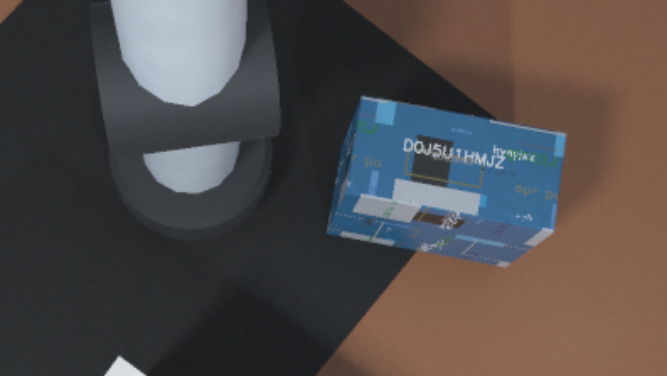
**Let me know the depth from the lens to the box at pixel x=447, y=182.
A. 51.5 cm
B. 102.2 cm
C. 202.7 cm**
A. 51.5 cm

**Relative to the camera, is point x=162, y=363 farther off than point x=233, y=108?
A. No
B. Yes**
B. Yes

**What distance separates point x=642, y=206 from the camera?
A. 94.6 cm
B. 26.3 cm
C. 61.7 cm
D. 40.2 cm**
C. 61.7 cm

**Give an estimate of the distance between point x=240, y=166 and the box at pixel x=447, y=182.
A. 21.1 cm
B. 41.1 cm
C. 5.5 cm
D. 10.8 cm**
D. 10.8 cm

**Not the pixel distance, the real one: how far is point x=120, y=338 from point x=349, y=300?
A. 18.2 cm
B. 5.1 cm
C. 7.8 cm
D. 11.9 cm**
D. 11.9 cm

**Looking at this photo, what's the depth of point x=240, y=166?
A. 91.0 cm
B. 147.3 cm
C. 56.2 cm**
C. 56.2 cm

